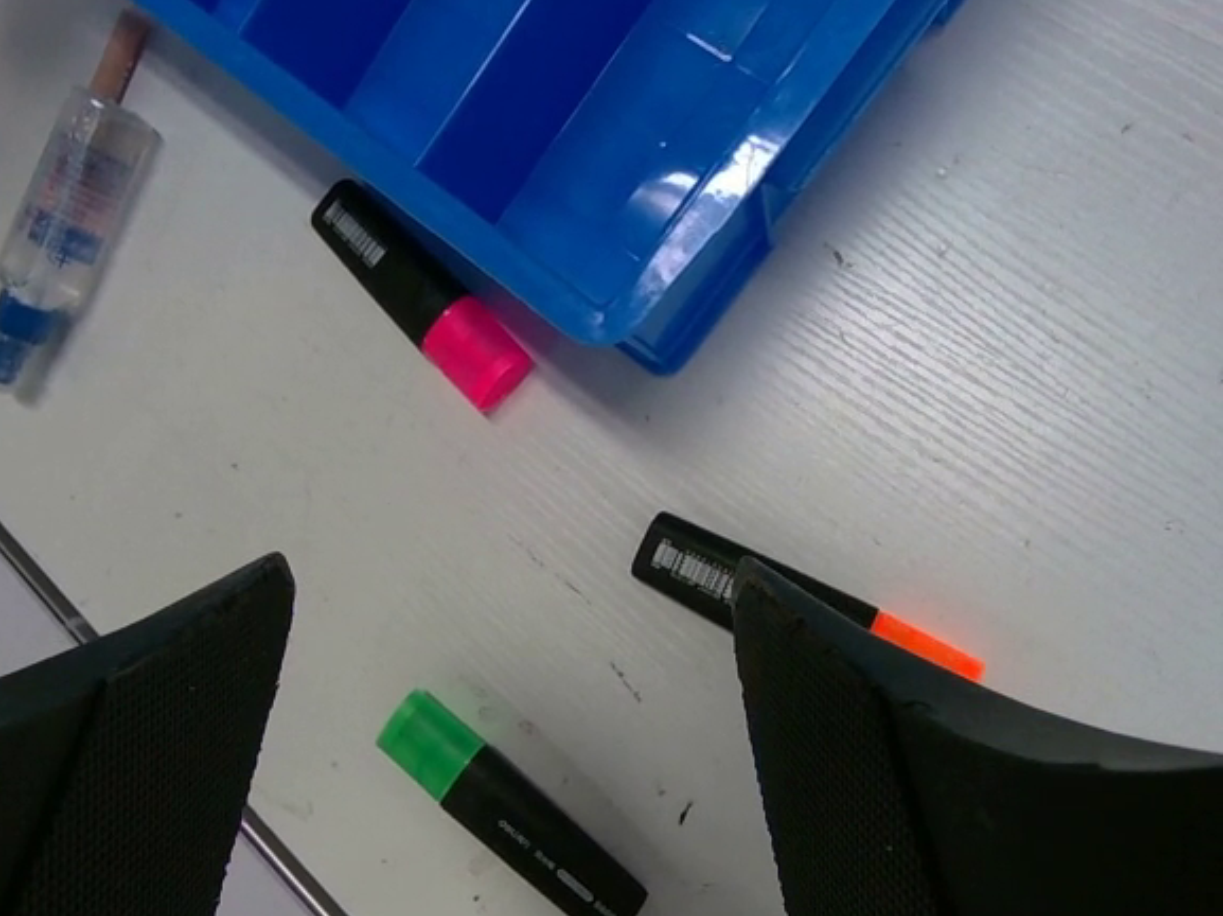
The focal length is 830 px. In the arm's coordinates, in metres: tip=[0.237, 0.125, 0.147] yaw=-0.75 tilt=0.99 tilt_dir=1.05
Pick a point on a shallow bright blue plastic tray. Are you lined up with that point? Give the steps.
Shallow bright blue plastic tray: pixel (603, 130)
Going straight down, the gripper lands at: (654, 557)
Offset right in the image ≈ -0.018 m
Offset up in the image ≈ 0.146 m
Image right, in the arm's axes = (cos(yaw), sin(yaw)) = (cos(-0.75), sin(-0.75)) = (0.732, -0.682)
Image up, in the arm's axes = (-sin(yaw), cos(yaw)) = (0.682, 0.732)
Move = offset right × image right + offset up × image up = -0.018 × (0.732, -0.682) + 0.146 × (0.682, 0.732) = (0.086, 0.119) m
New position = tip + move = (0.237, 0.125) + (0.086, 0.119) = (0.323, 0.244) m
Length of the move = √(0.086² + 0.119²) = 0.147 m
Lined up (within 0.02 m)? 0.147 ≥ 0.02, so no
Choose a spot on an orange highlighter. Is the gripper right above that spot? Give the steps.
Orange highlighter: pixel (683, 560)
Going straight down, the gripper lands at: (654, 557)
Offset right in the image ≈ 0.009 m
Offset up in the image ≈ -0.001 m
Image right, in the arm's axes = (cos(yaw), sin(yaw)) = (cos(-0.75), sin(-0.75)) = (0.732, -0.682)
Image up, in the arm's axes = (-sin(yaw), cos(yaw)) = (0.682, 0.732)
Move = offset right × image right + offset up × image up = 0.009 × (0.732, -0.682) + (-0.001) × (0.682, 0.732) = (0.006, -0.007) m
New position = tip + move = (0.237, 0.125) + (0.006, -0.007) = (0.243, 0.118) m
Length of the move = √(0.006² + (-0.007)²) = 0.009 m
Lined up (within 0.02 m)? 0.009 < 0.02, so yes
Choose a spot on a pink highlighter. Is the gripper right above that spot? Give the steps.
Pink highlighter: pixel (448, 323)
Going straight down, the gripper lands at: (654, 557)
Offset right in the image ≈ -0.071 m
Offset up in the image ≈ 0.080 m
Image right, in the arm's axes = (cos(yaw), sin(yaw)) = (cos(-0.75), sin(-0.75)) = (0.732, -0.682)
Image up, in the arm's axes = (-sin(yaw), cos(yaw)) = (0.682, 0.732)
Move = offset right × image right + offset up × image up = -0.071 × (0.732, -0.682) + 0.080 × (0.682, 0.732) = (0.003, 0.107) m
New position = tip + move = (0.237, 0.125) + (0.003, 0.107) = (0.240, 0.232) m
Length of the move = √(0.003² + 0.107²) = 0.107 m
Lined up (within 0.02 m)? 0.107 ≥ 0.02, so no
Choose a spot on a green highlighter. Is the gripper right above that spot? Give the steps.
Green highlighter: pixel (444, 755)
Going straight down, the gripper lands at: (654, 557)
Offset right in the image ≈ -0.072 m
Offset up in the image ≈ -0.069 m
Image right, in the arm's axes = (cos(yaw), sin(yaw)) = (cos(-0.75), sin(-0.75)) = (0.732, -0.682)
Image up, in the arm's axes = (-sin(yaw), cos(yaw)) = (0.682, 0.732)
Move = offset right × image right + offset up × image up = -0.072 × (0.732, -0.682) + (-0.069) × (0.682, 0.732) = (-0.100, -0.001) m
New position = tip + move = (0.237, 0.125) + (-0.100, -0.001) = (0.137, 0.124) m
Length of the move = √((-0.100)² + (-0.001)²) = 0.100 m
Lined up (within 0.02 m)? 0.100 ≥ 0.02, so no
